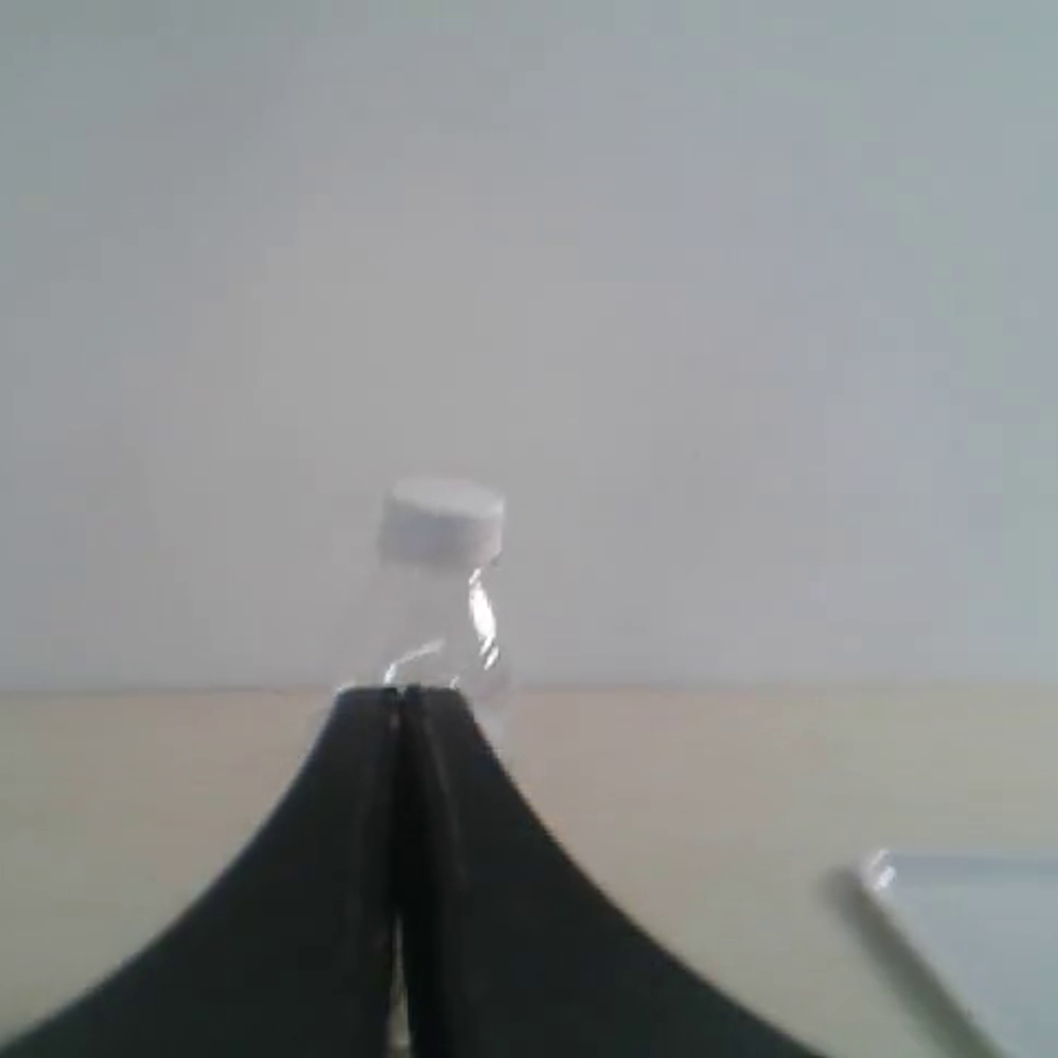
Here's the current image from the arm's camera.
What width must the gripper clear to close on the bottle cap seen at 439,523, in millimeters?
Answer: 34 mm
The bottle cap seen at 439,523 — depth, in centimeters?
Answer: 30.4 cm
